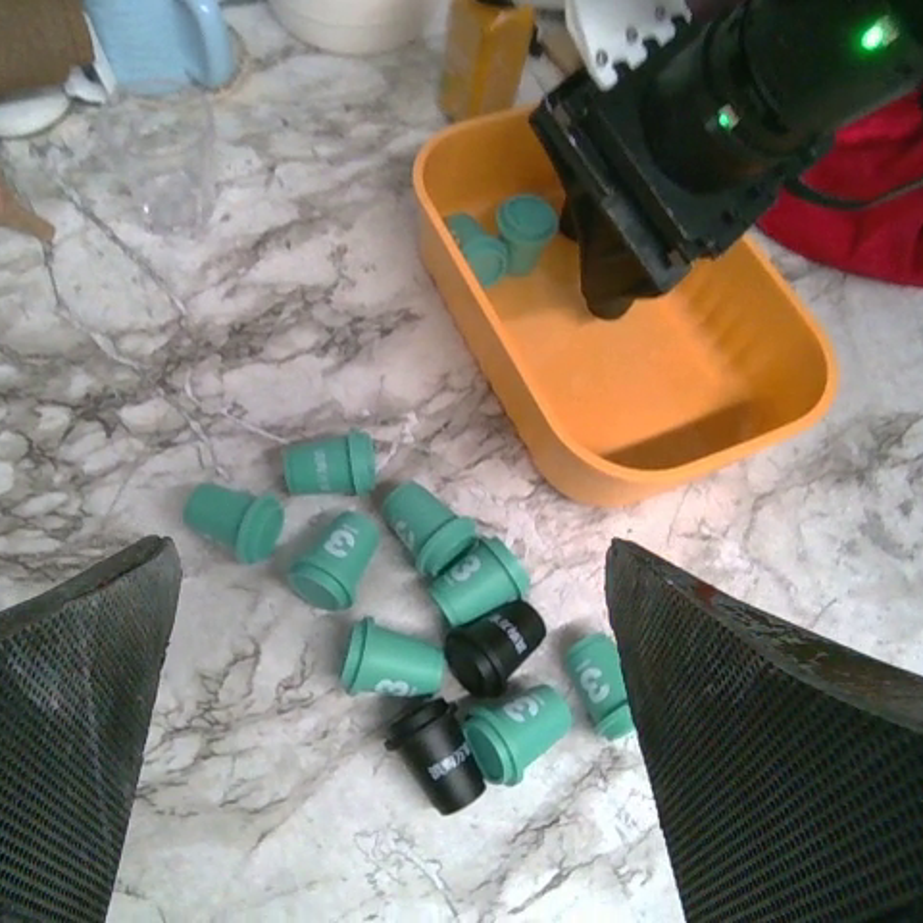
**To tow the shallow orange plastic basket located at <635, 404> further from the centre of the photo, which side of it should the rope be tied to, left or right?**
right

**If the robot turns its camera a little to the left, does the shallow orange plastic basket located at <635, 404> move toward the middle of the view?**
no

